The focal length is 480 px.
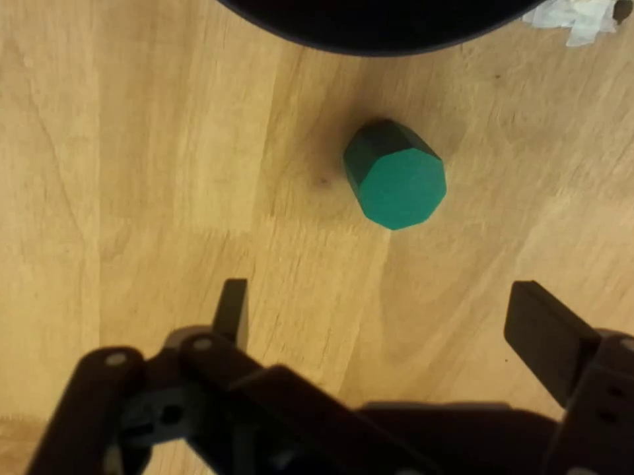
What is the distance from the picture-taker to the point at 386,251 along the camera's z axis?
10.67 inches

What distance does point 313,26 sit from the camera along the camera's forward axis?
157mm

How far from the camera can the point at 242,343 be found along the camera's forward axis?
130mm

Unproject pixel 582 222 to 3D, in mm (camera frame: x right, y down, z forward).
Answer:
(146, -8, 277)

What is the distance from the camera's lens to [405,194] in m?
0.211

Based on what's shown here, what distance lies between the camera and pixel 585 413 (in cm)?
8.8

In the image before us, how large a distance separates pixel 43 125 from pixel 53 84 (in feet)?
0.067

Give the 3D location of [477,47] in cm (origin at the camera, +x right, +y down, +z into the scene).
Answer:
(7.1, -8.5, 22.3)

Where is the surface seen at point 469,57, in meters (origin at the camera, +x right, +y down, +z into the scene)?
(0.069, -0.082, 0.224)

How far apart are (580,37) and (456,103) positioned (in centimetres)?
5.9

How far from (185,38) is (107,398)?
0.535 feet

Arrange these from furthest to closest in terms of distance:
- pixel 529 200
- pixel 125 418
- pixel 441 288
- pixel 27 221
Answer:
pixel 441 288
pixel 529 200
pixel 27 221
pixel 125 418

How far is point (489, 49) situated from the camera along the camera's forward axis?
22.4 cm

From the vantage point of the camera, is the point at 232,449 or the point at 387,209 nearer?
the point at 232,449

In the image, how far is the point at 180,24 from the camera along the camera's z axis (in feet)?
0.662

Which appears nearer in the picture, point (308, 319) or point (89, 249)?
point (89, 249)

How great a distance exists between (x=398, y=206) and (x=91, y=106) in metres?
0.145

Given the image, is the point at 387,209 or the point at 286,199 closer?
the point at 387,209

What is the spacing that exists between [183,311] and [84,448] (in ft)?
0.650

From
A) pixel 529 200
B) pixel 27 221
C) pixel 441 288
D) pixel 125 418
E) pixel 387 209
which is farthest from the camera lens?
pixel 441 288

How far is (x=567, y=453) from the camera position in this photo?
7.6 cm

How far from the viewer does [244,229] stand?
0.253 m

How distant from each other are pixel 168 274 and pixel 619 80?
0.799 ft
